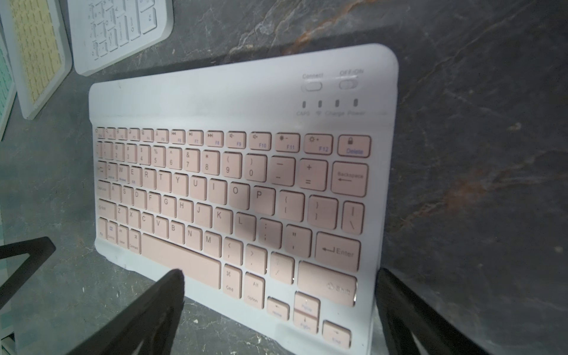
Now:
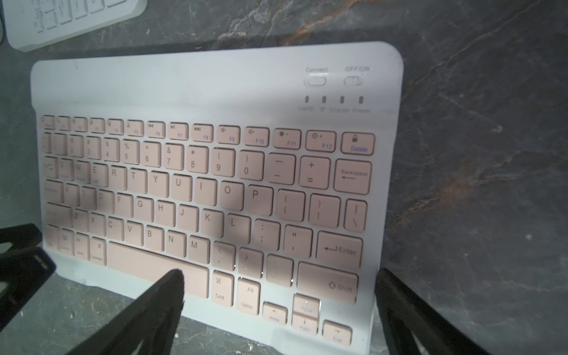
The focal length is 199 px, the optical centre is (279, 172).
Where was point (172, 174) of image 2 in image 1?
[191, 175]
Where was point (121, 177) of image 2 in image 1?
[152, 178]
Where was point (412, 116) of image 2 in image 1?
[416, 115]
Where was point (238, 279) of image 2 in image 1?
[245, 273]
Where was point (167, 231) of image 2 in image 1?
[187, 226]
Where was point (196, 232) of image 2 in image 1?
[210, 228]
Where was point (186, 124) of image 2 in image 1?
[202, 131]
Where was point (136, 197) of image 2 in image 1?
[163, 195]
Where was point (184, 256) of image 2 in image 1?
[200, 250]
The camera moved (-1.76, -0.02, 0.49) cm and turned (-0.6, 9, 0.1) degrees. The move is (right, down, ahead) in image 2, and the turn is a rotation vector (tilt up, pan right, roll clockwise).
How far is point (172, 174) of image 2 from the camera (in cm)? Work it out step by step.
Match in image 1: (191, 175)
Lens distortion: small
Without the rotation = (191, 175) rotated by (0.6, -9, -0.1) degrees = (150, 173)
Shift in x = 150 − 172 = -22 px
Pixels from centre = 150 − 279 = -129 px
Depth = (focal length × move right − pixels from centre × move ahead) / shift = (199 × (-1.76) − (-129) × 0.49) / (-22) = (-350.24 − (-63.21)) / (-22) = -287.03 / (-22) = 13.0 cm
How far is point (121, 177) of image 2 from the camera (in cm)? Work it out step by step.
Match in image 1: (152, 178)
Lens distortion: small
Without the rotation = (152, 178) rotated by (0.6, -9, -0.1) degrees = (103, 177)
Shift in x = 103 − 121 = -18 px
Pixels from centre = 103 − 279 = -176 px
Depth = (focal length × move right − pixels from centre × move ahead) / shift = (199 × (-1.76) − (-176) × 0.49) / (-18) = (-350.24 − (-86.24)) / (-18) = -264 / (-18) = 14.7 cm
